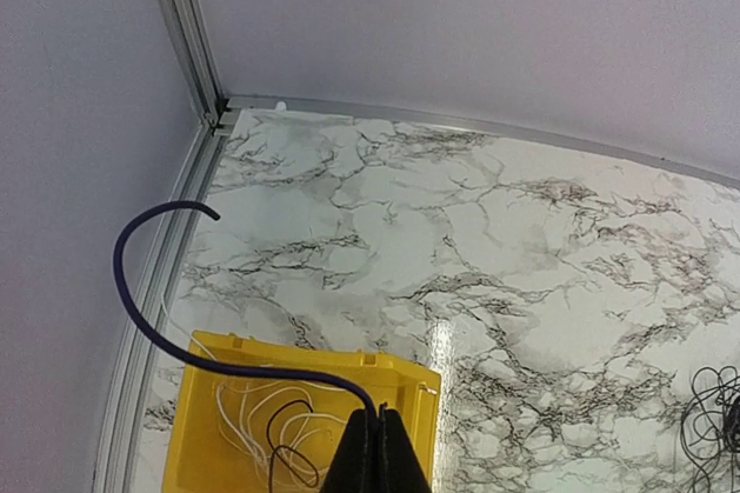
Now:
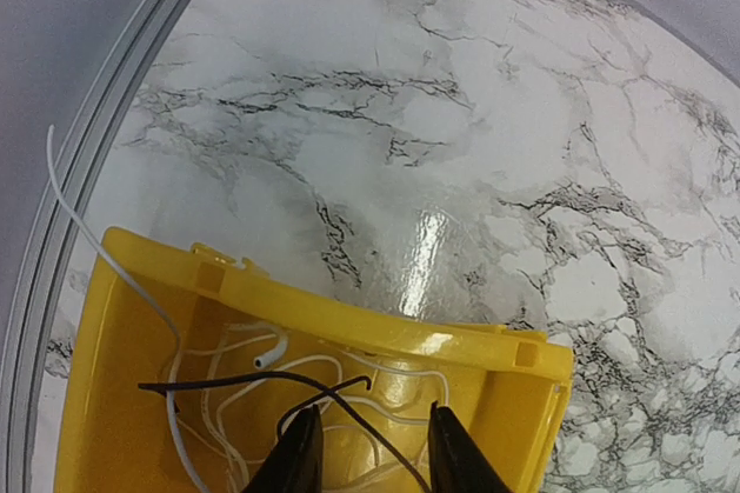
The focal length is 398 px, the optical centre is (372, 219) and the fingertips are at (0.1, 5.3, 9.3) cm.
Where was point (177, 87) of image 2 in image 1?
[204, 264]
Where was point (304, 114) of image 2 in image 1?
[275, 271]
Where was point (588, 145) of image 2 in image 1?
[450, 249]
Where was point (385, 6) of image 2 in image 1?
[311, 196]
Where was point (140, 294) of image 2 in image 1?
[209, 355]
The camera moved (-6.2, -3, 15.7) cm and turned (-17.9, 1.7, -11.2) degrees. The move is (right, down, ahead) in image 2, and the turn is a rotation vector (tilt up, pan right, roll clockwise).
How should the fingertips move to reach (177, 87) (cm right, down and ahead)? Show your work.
Match in image 1: (204, 264)
Lens distortion: too large to triangulate
Depth by eye ~ 18.3 cm
Right of the camera ~ -10.2 cm
Down from the camera ~ -6.9 cm
From the fingertips = (right, down, depth) - fingertips = (-10.2, -6.9, 18.3) - (0.1, 5.3, 9.3) = (-10.3, -12.2, 9.0) cm
Between the fingers? no
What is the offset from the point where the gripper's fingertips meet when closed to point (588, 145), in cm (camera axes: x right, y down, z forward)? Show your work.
Match in image 1: (450, 249)
Lens distortion: too large to triangulate
Depth by eye ~ 21.2 cm
Right of the camera ~ 13.0 cm
Down from the camera ~ -4.5 cm
From the fingertips = (right, down, depth) - fingertips = (13.0, -4.5, 21.2) - (0.1, 5.3, 9.3) = (12.9, -9.8, 11.9) cm
Between the fingers? no
